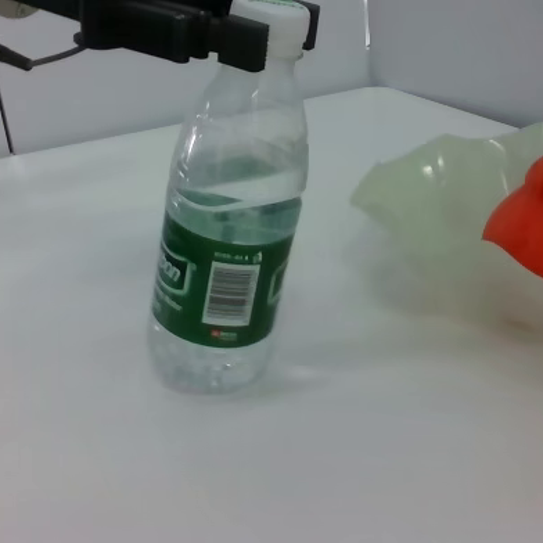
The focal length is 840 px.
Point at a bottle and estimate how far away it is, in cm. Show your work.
Location: (237, 182)
Edge pixels: (169, 181), (299, 208)
Size in pixels = sqrt((299 - 169)**2 + (208 - 181)**2) = 133 px
True size ~ 5.6 cm
Depth = focal length * true size / size in pixels = 840 * 5.6 / 133 = 35.4 cm
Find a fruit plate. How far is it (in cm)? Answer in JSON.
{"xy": [434, 197], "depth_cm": 52.2}
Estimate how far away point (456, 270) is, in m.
0.407
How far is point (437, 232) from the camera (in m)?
0.506
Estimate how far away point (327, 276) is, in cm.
50.5
